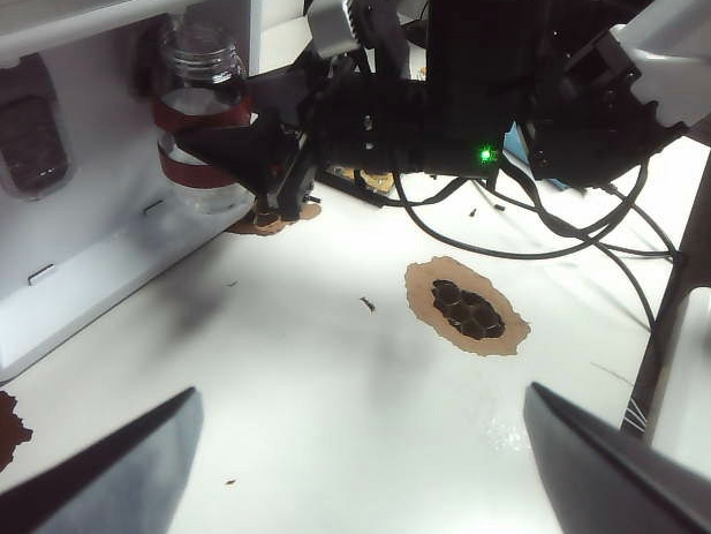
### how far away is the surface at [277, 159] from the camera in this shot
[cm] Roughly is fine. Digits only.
28

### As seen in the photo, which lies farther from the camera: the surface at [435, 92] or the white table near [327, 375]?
white table near [327, 375]

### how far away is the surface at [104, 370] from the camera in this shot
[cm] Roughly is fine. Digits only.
36

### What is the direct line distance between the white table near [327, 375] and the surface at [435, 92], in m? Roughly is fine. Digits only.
0.22

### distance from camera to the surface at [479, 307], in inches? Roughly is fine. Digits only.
18

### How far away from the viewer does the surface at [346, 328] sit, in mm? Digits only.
423

